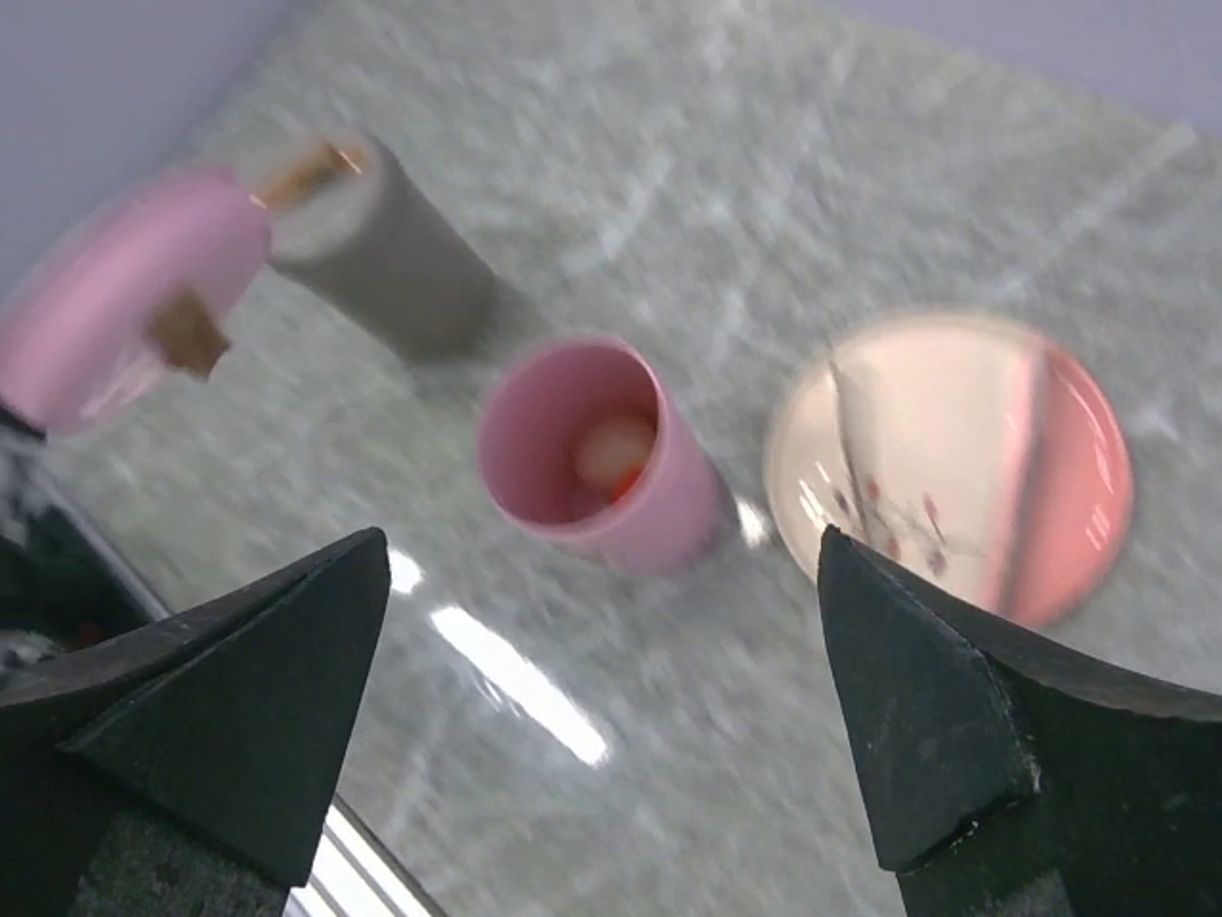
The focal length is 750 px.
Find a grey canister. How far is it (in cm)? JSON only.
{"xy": [358, 237], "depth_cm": 45.6}
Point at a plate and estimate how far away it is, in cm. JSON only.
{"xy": [990, 482], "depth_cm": 45.6}
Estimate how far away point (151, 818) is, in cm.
7.8
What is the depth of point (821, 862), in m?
0.433
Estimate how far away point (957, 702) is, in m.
0.086
